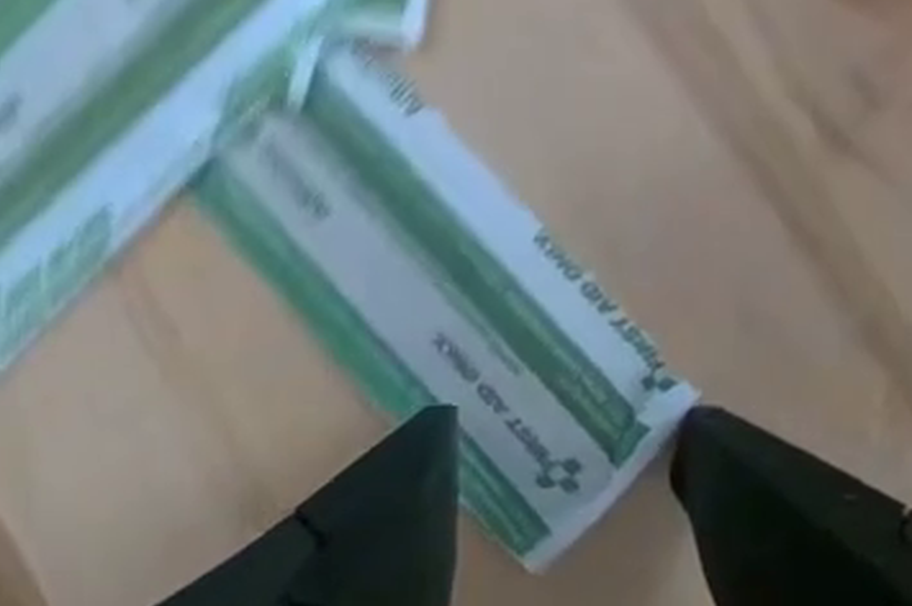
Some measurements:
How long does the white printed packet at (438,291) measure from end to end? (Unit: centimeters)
7.1cm.
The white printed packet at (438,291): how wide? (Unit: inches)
1.3in.
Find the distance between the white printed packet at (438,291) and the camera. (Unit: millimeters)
116mm.
